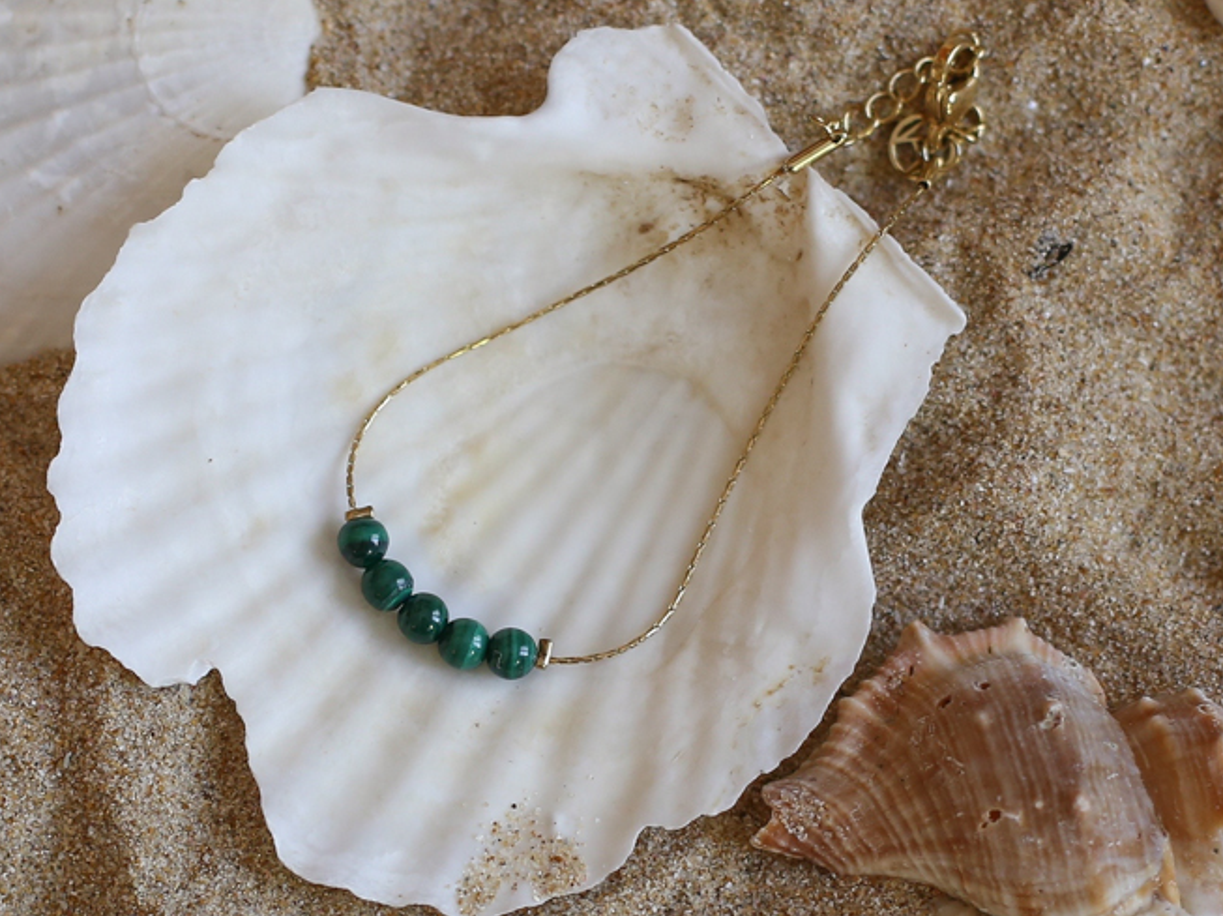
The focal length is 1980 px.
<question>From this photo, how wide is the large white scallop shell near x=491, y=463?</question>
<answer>99 millimetres</answer>
